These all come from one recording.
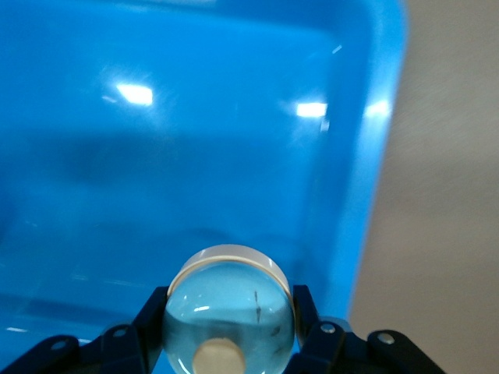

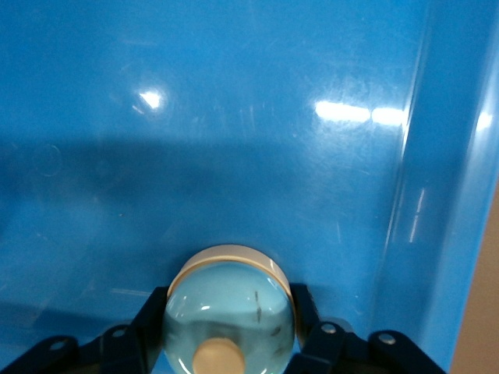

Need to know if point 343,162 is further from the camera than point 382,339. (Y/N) Y
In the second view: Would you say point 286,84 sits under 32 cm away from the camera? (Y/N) Y
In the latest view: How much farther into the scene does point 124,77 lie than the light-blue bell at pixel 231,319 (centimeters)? 2.7 cm
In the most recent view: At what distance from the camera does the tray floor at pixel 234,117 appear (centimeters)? 14.3 cm
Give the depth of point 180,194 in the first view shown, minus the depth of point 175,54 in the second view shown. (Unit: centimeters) 4.4 cm
